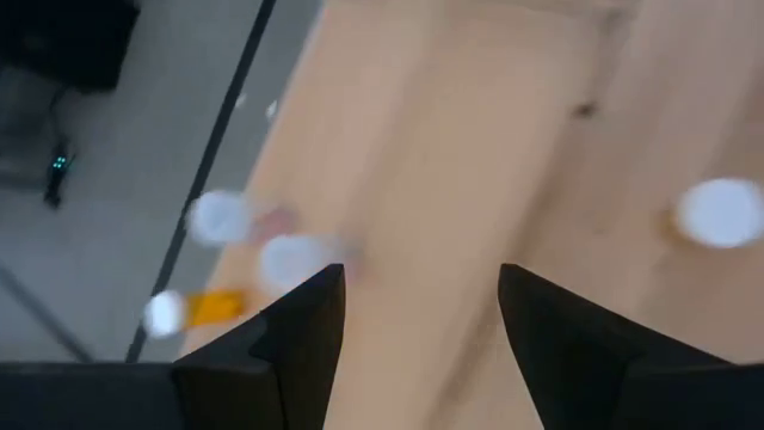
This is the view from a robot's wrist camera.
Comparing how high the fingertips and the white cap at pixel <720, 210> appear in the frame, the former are lower.
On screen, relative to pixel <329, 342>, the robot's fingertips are higher.
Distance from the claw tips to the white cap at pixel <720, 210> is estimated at 9.8 in.
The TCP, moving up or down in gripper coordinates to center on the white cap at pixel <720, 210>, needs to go 1.0 in down.
